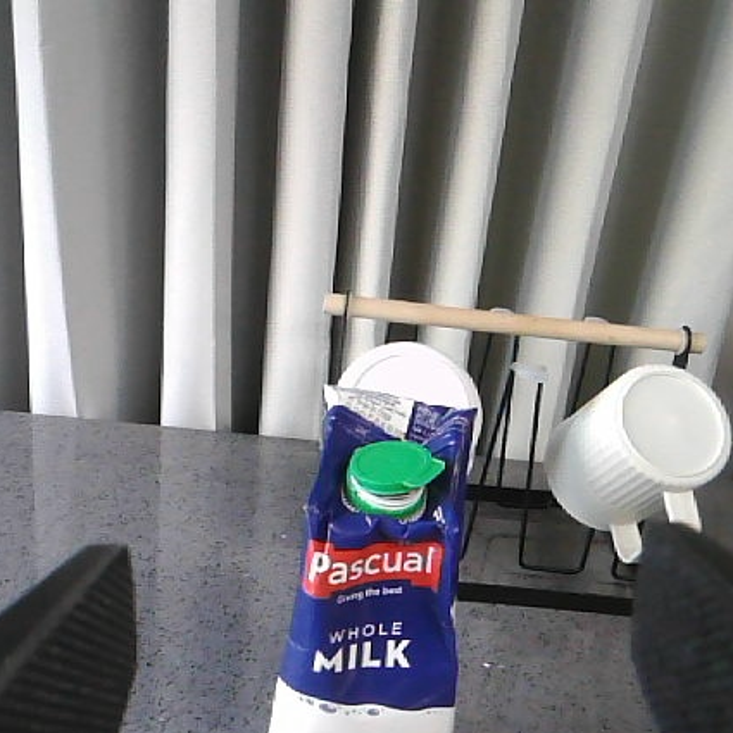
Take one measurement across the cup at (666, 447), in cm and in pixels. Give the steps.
True size ~ 11.5 cm
Opposite edges: (575, 517), (721, 405)
Size in the image = sqrt((721 - 575)**2 + (517 - 405)**2) = 184 px
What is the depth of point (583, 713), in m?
0.470
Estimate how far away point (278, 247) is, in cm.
66.8
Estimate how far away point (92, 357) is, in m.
0.691
